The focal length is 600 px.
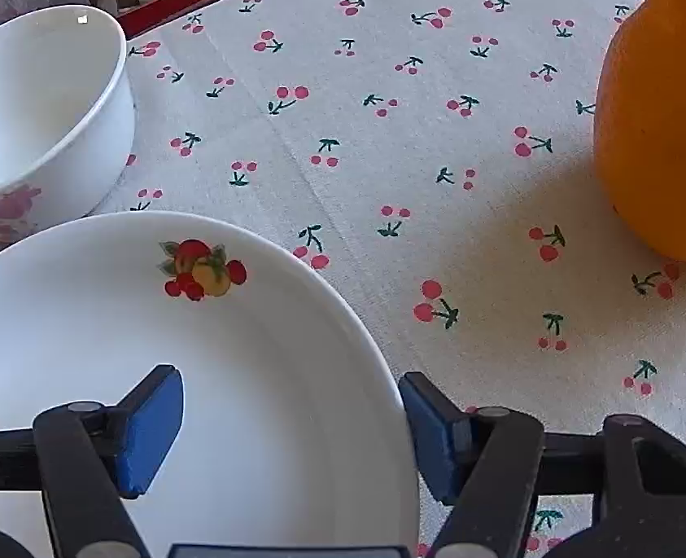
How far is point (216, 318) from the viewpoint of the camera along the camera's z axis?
166 mm

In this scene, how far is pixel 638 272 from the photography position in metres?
0.186

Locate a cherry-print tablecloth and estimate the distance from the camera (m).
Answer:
(390, 75), 0.242 m

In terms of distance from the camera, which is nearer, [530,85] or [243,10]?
[530,85]

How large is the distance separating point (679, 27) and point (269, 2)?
21.1 centimetres

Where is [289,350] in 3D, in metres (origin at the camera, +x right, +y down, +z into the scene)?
(-0.014, 0.018, 0.155)

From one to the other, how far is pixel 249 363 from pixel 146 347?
1.37 inches

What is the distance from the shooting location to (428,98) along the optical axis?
0.234 metres

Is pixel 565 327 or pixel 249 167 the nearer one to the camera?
pixel 565 327

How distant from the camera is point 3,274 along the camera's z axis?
0.544ft

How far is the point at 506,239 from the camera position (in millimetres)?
200

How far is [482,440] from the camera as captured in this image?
96 millimetres

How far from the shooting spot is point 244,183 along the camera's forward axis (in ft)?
0.745

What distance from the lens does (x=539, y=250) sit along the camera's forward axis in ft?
0.644

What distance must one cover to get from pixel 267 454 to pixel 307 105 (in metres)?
0.149

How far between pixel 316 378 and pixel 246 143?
12.2 centimetres

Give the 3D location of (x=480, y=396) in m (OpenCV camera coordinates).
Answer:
(0.041, 0.035, 0.177)

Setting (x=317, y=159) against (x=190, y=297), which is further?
(x=317, y=159)
